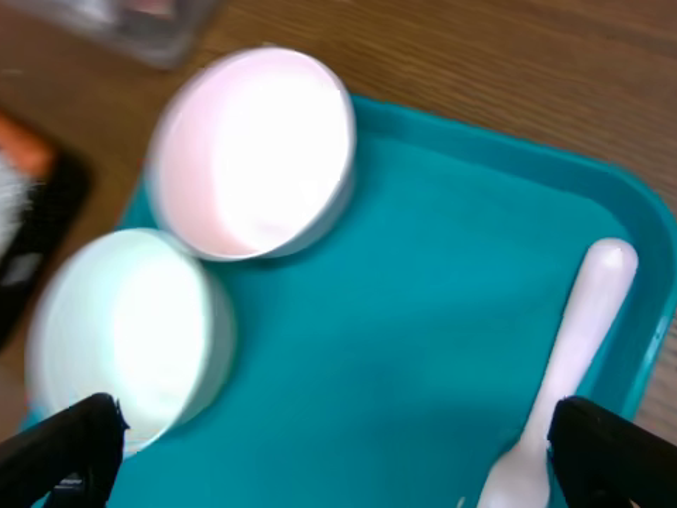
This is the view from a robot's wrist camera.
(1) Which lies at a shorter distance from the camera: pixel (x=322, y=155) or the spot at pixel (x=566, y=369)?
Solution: The spot at pixel (x=566, y=369)
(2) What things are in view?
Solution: Two cups, a pale utensil, a teal tray, a wooden table, black gripper fingers, a clear container, and a black and orange object
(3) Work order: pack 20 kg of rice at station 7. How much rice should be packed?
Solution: The work order says to pack 20 kg of rice.
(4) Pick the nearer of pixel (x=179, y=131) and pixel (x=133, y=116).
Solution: Pixel (x=179, y=131)
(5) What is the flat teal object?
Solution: A tray
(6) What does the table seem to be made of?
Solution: The table seems to be made of wood.
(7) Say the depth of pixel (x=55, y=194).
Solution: 12.5 in
